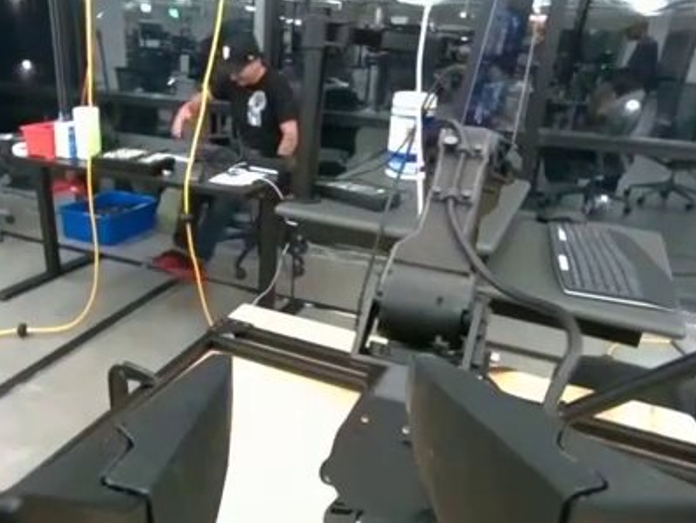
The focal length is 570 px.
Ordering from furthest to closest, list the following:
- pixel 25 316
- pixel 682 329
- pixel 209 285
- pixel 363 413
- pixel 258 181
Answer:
pixel 209 285 → pixel 25 316 → pixel 258 181 → pixel 682 329 → pixel 363 413

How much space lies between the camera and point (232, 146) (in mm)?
2544

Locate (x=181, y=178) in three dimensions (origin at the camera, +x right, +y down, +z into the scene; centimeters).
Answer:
(-64.4, -32.2, 213.7)

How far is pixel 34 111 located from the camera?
12.548 ft

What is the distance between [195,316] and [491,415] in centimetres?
272.3

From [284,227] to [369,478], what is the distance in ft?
3.110

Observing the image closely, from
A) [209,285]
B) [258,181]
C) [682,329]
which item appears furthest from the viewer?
[209,285]

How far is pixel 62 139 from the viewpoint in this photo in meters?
2.355

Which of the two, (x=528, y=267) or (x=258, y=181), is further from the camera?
(x=258, y=181)

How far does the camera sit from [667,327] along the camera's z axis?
1024mm

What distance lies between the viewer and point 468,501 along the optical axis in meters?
0.092

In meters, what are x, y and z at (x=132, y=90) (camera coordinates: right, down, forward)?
(-1.465, -1.163, 3.730)

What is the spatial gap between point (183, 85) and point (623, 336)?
3321 millimetres

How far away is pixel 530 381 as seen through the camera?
35.85 inches

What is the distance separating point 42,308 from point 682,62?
3.495 m

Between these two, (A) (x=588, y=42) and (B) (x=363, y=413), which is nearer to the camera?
(B) (x=363, y=413)

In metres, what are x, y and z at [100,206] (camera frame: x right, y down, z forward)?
(-1.577, -0.356, 3.462)

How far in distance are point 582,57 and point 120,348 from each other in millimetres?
2847

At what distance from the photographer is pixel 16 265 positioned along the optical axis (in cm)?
304.6

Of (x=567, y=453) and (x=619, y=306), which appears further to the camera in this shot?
(x=619, y=306)

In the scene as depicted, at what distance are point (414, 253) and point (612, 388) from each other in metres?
0.451

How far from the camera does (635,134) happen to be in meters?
3.349

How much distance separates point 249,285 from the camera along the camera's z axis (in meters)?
2.984
